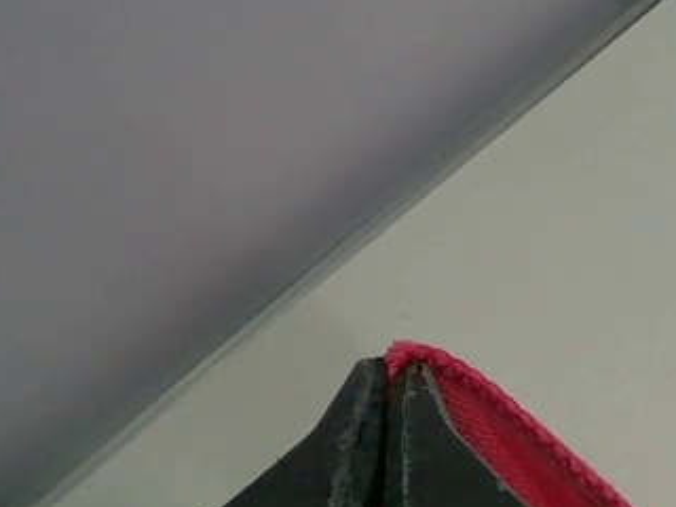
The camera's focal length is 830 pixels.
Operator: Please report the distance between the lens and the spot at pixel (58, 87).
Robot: Depth: 0.318 m.
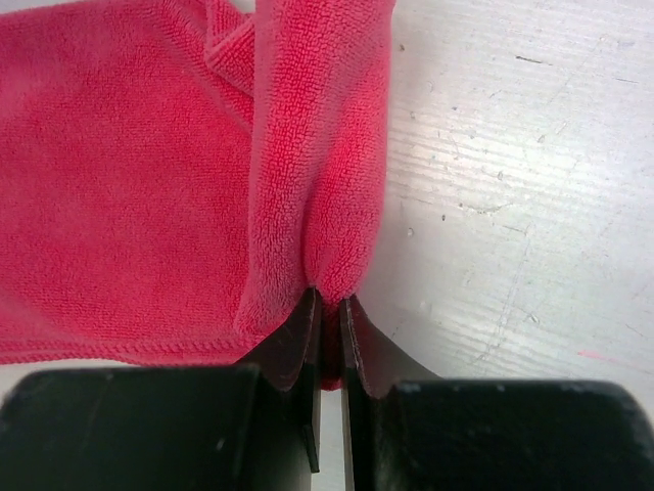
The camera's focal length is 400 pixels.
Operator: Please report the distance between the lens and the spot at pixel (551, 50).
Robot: Depth: 0.149 m.
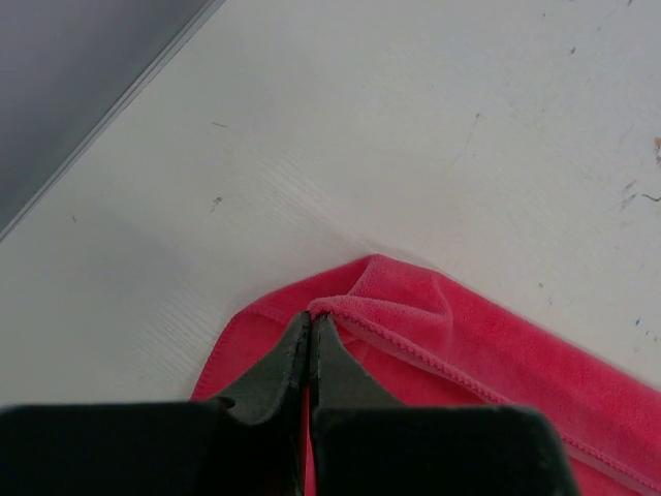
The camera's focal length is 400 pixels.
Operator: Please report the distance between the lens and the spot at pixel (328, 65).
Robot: Depth: 0.266 m.
